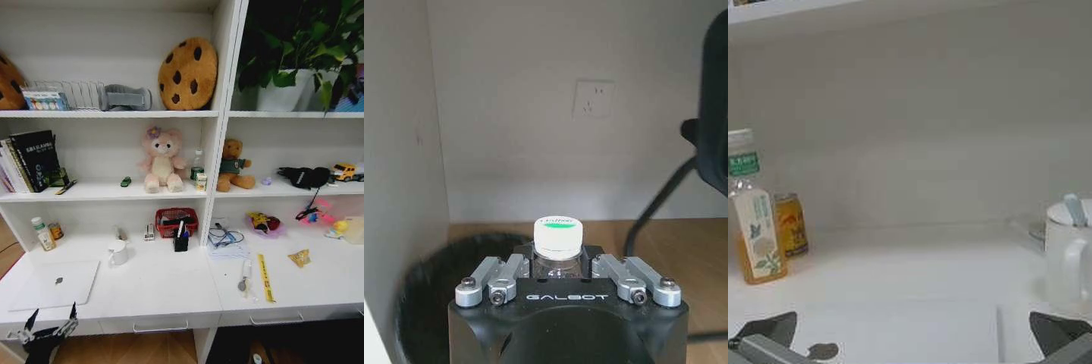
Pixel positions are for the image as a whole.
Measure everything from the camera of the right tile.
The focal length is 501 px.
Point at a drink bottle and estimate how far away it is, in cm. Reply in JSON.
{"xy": [755, 222], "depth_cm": 64.6}
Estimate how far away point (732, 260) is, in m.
0.781
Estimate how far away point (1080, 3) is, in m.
0.696
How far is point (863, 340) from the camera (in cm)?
45.7
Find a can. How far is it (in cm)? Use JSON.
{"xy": [792, 225], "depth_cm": 73.7}
